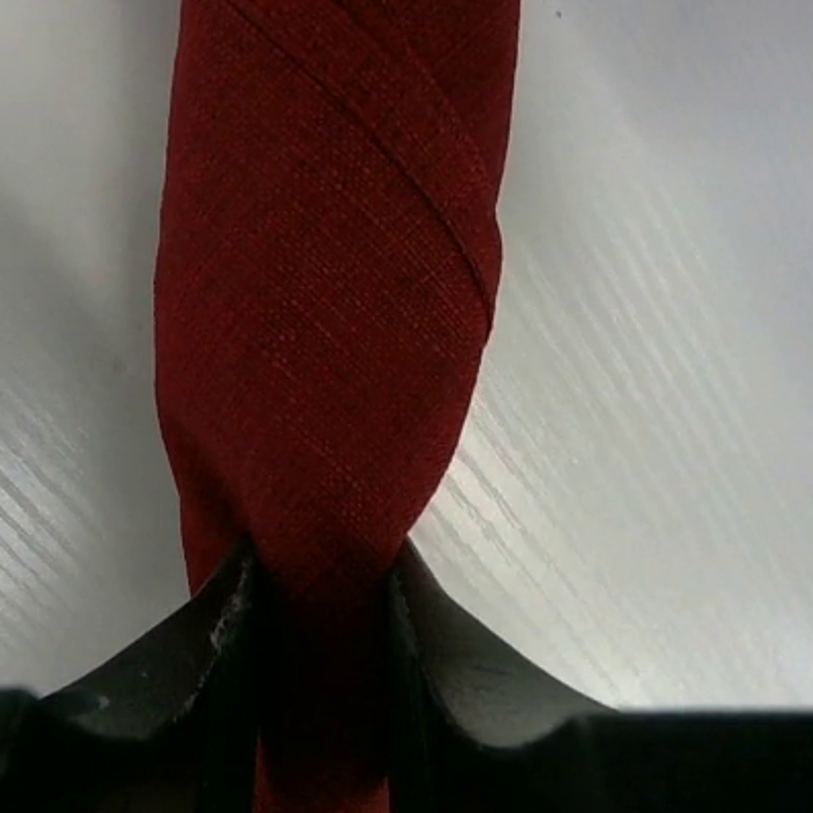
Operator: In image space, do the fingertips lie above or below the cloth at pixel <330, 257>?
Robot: below
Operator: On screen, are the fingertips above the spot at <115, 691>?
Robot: yes
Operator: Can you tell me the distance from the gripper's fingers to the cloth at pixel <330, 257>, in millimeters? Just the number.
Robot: 53
